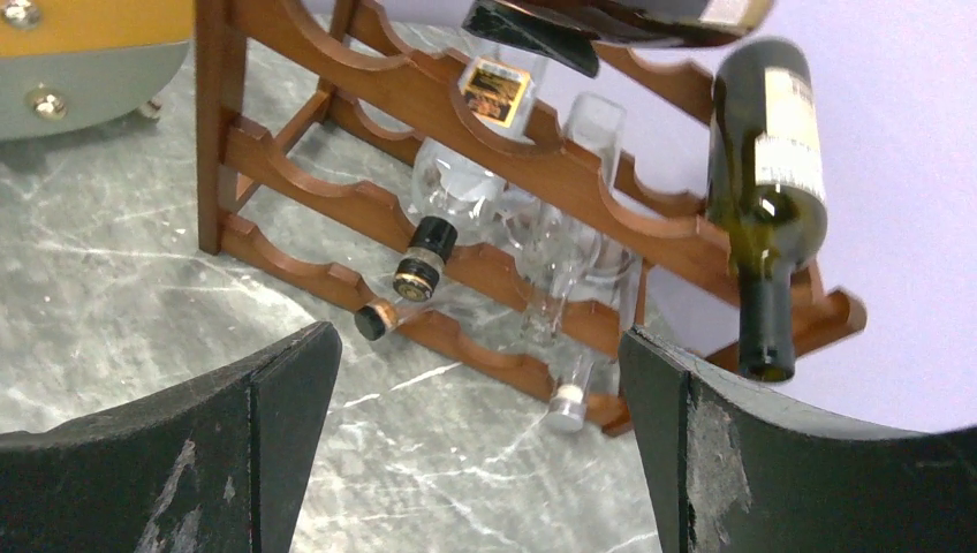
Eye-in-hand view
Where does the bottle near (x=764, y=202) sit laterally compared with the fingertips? Roughly 175mm right.
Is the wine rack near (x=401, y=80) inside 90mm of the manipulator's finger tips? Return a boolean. False
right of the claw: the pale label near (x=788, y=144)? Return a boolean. True
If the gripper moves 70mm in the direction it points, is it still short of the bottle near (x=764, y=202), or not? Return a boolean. True
